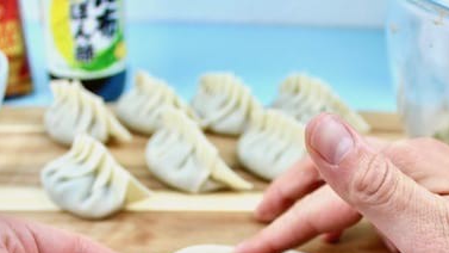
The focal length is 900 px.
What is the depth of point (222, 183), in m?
0.466
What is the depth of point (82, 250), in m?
0.362
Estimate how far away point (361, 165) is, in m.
0.323
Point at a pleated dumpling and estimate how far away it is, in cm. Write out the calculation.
Position in the image: (91, 180)
Opposite edges: (43, 167), (149, 195)
Size in the image = √((149 − 43)² + (195 − 167)²) = 110 px
Actual size ≈ 5.4 cm
Depth = focal length × actual size / size in the image = 900 × 5.4 / 110 = 44.2 cm
